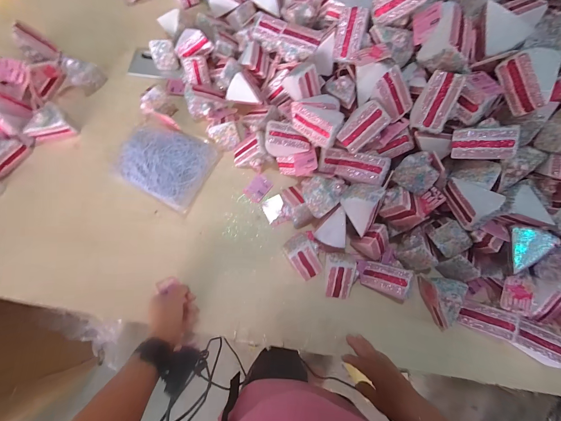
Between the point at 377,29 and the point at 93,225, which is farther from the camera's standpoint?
the point at 93,225

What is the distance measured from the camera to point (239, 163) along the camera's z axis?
23.81 inches

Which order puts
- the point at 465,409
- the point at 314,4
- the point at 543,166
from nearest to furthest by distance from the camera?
1. the point at 543,166
2. the point at 314,4
3. the point at 465,409

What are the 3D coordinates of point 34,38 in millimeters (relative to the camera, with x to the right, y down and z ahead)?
(-608, -423, 641)

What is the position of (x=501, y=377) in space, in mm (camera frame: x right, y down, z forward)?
(480, 362, 565)

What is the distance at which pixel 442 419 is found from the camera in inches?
15.56

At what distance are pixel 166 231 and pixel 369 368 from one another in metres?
0.497

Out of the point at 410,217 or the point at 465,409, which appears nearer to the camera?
the point at 410,217

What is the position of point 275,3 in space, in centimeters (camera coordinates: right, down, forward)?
(-1.2, -51.4, 64.9)

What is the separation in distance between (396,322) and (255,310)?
348 millimetres

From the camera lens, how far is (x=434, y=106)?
44.8cm

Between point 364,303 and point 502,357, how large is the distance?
295 mm

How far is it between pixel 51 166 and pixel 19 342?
1.939 feet

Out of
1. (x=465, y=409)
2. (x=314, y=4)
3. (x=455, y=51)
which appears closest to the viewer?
(x=455, y=51)

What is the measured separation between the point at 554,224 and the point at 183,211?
2.515 feet

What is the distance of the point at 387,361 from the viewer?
0.485 metres

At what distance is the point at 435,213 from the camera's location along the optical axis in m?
0.587

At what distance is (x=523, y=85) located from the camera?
1.365 feet

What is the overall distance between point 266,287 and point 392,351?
364mm

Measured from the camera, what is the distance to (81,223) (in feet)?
1.959

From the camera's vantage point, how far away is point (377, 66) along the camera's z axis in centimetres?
48.1

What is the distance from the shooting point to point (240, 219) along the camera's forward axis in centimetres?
58.2

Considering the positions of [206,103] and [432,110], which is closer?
[432,110]
